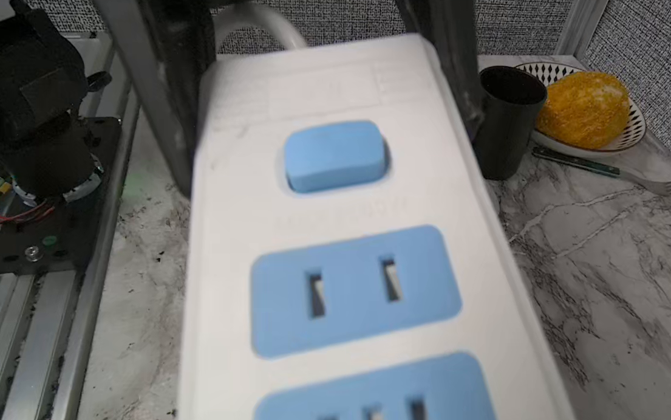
Point <215, 399> is how far from the camera (m)? -> About 0.067 meters from the camera.
Compute the depth of point <471, 337> in camera coordinates. Answer in m. -> Depth: 0.065 meters.
Guess how far point <497, 358> is from the lens. Answer in m. -> About 0.063 meters from the camera.
Is point <198, 123> farther from the camera than point <432, 199>, or is it the other way around? -> The farther one is point <198, 123>.
What distance separates point <645, 57> from the camera (m)? -> Its depth is about 0.609 meters.
What distance is point <347, 122> from the camera at (m)? -> Its depth is about 0.094 meters.
How far would I have to move to get from point <432, 199> to point <198, 123> in a straight line (m)? -> ~0.061 meters
Find the real distance, not the image one, between point <497, 358> and point <215, 399>. Answer in m. -> Straight line: 0.046 meters.
